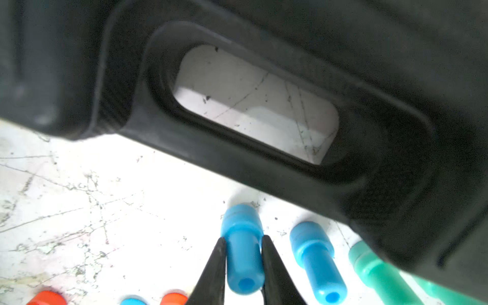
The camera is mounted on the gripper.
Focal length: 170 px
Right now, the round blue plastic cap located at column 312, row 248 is 0.05 metres from the gripper tips.
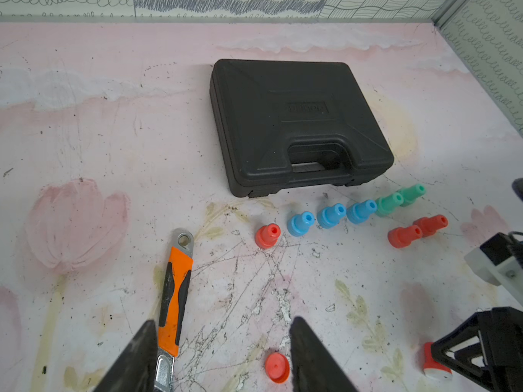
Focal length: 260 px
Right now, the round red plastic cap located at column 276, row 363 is 0.23 metres from the gripper tips.
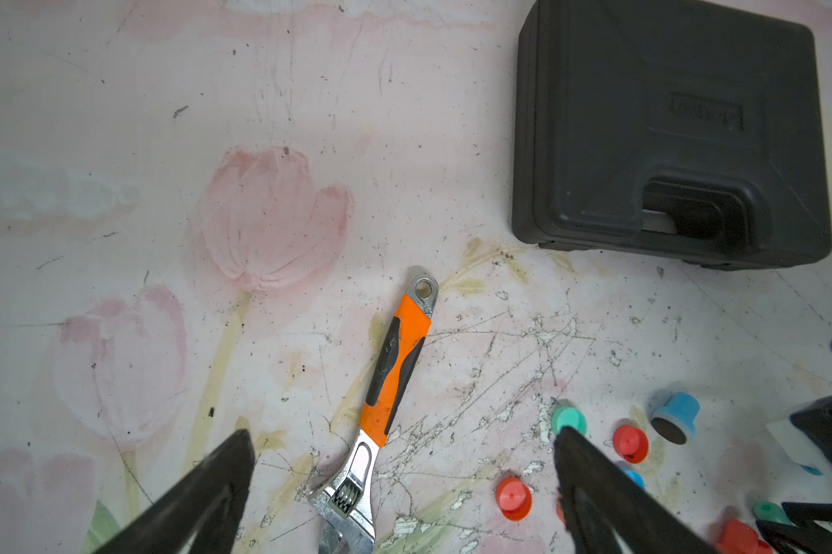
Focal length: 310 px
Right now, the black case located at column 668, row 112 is 0.27 metres from the gripper tips.
